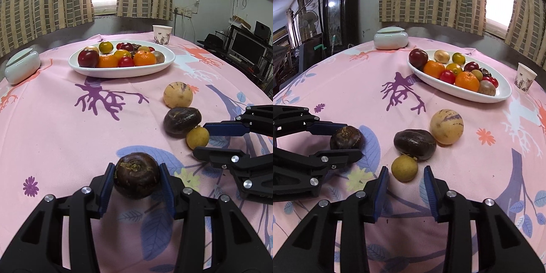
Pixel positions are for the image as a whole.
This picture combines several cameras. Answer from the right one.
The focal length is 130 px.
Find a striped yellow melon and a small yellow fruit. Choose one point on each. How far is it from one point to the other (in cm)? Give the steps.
Striped yellow melon: at (446, 126), depth ≈ 13.2 cm
Small yellow fruit: at (404, 168), depth ≈ 11.4 cm
Gap across the image ≈ 5.9 cm
Depth gap = 13.2 - 11.4 = 1.8 cm
Straight-line distance = √(gap across the image² + depth gap²) = √(5.9² + 1.8²) = 6.2 cm
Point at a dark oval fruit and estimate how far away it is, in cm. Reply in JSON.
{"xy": [415, 144], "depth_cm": 12.0}
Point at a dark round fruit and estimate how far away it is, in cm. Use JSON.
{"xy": [346, 138], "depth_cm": 13.8}
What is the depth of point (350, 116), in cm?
18.8
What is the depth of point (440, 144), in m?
0.155
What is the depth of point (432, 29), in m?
0.778
